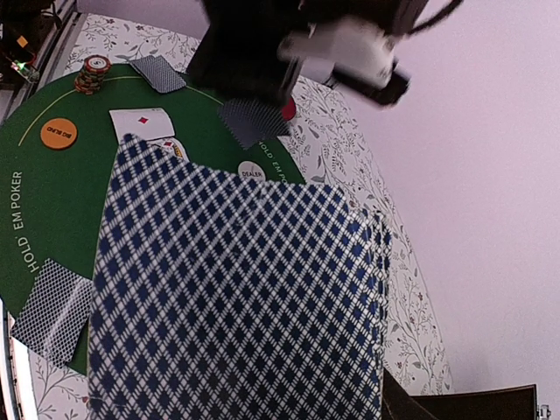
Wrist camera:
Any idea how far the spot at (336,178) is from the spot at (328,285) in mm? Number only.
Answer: 538
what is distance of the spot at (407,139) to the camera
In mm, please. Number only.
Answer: 664
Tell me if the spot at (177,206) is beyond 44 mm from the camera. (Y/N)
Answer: Y
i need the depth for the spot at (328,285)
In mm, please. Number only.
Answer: 64
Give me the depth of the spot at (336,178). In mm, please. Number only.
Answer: 586
